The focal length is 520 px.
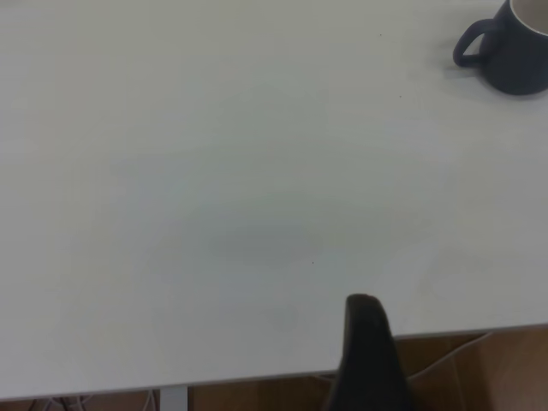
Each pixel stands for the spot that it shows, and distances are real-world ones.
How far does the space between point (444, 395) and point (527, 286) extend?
91.2 centimetres

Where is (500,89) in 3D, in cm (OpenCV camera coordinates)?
(23.8, -13.2, 57.0)

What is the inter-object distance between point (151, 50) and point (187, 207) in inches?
8.14

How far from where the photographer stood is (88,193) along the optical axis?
1.718ft

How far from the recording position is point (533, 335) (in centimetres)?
134.7

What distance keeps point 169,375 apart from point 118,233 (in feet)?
0.475

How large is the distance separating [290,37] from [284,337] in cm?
34.8

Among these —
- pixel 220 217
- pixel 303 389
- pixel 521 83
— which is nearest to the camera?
pixel 220 217

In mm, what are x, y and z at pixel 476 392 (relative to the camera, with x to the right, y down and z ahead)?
(480, 442, 1292)

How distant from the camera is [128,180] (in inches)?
20.88

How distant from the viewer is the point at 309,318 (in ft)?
1.537

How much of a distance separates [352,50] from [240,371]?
1.229ft

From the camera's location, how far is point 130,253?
496 millimetres

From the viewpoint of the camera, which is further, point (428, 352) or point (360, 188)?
point (428, 352)

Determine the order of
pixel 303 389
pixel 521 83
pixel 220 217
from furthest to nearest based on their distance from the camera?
pixel 303 389 > pixel 521 83 > pixel 220 217

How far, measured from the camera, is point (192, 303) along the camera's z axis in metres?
0.476

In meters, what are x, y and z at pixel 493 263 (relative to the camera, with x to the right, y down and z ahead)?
(0.198, 0.048, 0.490)

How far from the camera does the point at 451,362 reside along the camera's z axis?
1.325 meters

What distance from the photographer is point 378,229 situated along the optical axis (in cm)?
50.6

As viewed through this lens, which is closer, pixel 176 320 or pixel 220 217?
pixel 176 320

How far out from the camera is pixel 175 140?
1.806 ft

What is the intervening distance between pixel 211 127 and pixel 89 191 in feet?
0.460
